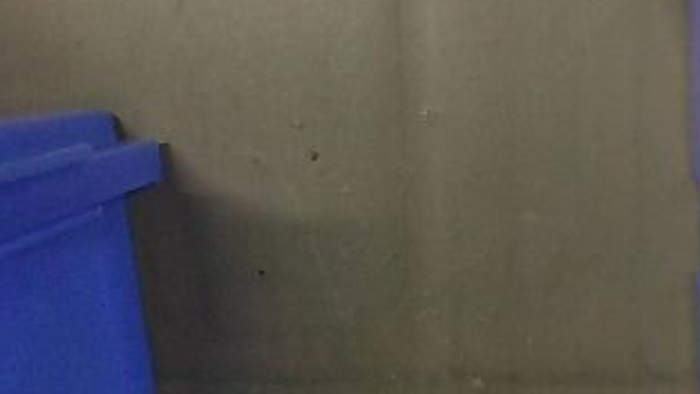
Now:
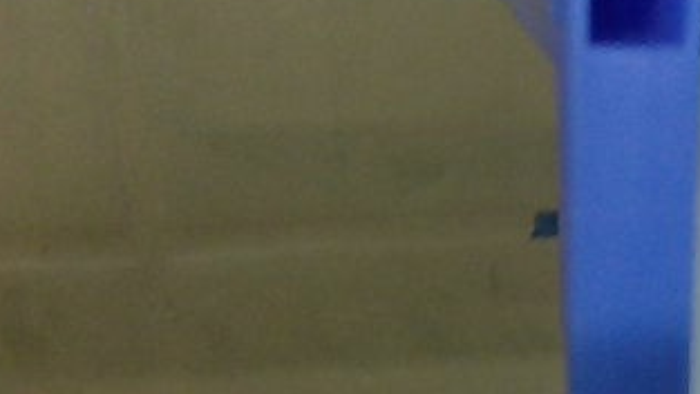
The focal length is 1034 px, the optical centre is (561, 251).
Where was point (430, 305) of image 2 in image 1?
out of view
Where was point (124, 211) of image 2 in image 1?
out of view
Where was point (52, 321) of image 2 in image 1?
out of view
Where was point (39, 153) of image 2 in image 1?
out of view
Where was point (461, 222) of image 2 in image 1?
out of view
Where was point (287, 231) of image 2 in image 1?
out of view
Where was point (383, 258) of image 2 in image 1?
out of view
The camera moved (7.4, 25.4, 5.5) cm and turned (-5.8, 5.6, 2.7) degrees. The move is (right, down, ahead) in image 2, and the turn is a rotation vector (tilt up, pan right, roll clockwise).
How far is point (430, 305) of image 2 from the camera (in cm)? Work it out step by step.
Match in image 1: out of view, so can't triangulate
Estimated depth ≈ 37.8 cm
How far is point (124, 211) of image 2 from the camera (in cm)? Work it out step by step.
Match in image 1: out of view, so can't triangulate
Estimated depth ≈ 35.6 cm
